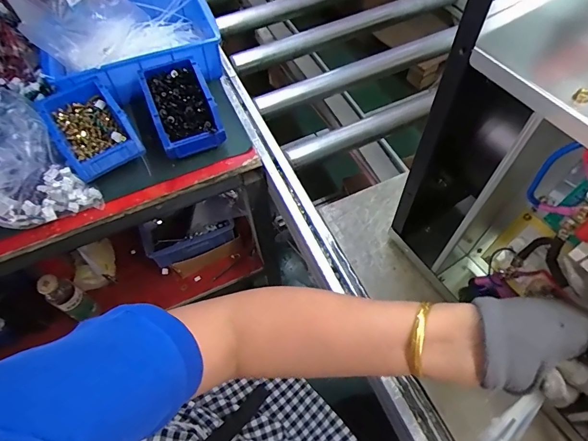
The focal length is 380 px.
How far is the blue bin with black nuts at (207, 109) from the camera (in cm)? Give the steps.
Opposite edges: (163, 64), (194, 154)
Actual size ~ 15.9 cm
Size in the image = sqrt((194 - 163)**2 + (154 - 64)**2) = 95 px
Depth = focal length * actual size / size in the image = 380 * 15.9 / 95 = 63.6 cm
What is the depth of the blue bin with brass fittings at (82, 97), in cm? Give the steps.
Opposite edges: (69, 88), (112, 170)
Actual size ~ 14.9 cm
Size in the image = sqrt((112 - 69)**2 + (170 - 88)**2) = 93 px
Depth = focal length * actual size / size in the image = 380 * 14.9 / 93 = 60.9 cm
